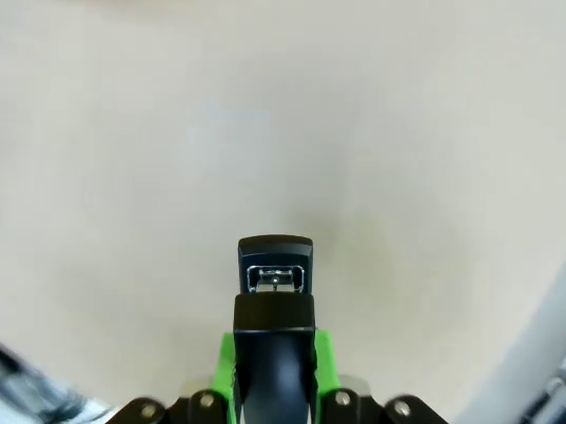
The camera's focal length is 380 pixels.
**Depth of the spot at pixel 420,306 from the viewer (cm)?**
Approximately 28.5 cm.

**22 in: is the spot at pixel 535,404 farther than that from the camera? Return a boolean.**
True

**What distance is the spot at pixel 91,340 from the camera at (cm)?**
Approximately 29.8 cm.

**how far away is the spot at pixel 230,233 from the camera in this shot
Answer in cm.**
Approximately 27.4 cm.

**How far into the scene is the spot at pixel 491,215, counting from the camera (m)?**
Approximately 0.268 m.

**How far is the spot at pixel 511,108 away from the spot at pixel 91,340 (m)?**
Approximately 0.398 m.

